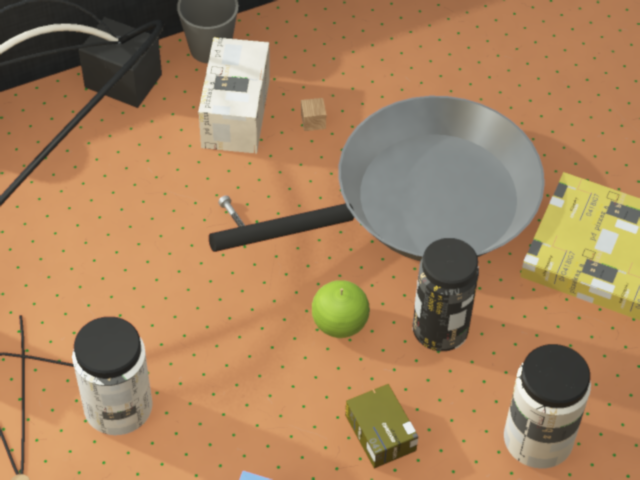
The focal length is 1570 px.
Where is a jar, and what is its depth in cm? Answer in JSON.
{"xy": [547, 406], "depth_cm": 155.4}
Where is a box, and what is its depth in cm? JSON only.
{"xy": [234, 95], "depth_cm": 186.1}
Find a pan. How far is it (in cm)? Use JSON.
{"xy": [425, 180], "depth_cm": 187.4}
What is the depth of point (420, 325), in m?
1.714
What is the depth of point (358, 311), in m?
1.710
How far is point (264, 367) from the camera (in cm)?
172.5
